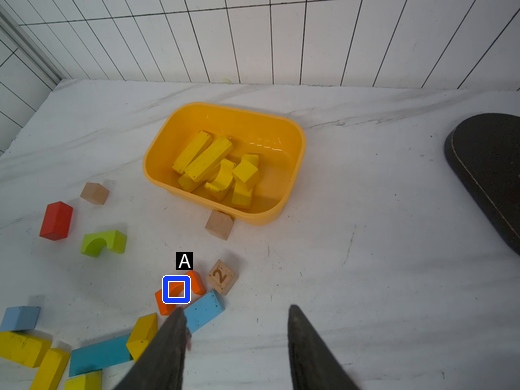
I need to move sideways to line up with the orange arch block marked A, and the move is 8.2 centimetres to the left.
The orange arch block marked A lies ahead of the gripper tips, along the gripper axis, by 15.5 centimetres.
